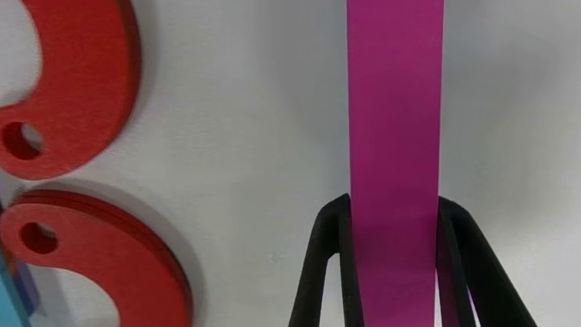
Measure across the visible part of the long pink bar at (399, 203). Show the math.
Actual span ≈ 2.0 cm
Opposite edges: (350, 203), (438, 203)
Span in the image = 438 − 350 = 88 px
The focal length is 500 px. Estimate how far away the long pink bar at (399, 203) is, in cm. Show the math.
Depth = focal length × actual span / span in the image = 500 × 2.0 / 88 = 11.4 cm
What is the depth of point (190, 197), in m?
0.139
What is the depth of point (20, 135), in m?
0.125
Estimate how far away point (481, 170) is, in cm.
13.8
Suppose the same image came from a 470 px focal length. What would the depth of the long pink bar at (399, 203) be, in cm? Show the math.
Depth = focal length × actual span / span in the image = 470 × 2.0 / 88 = 10.7 cm
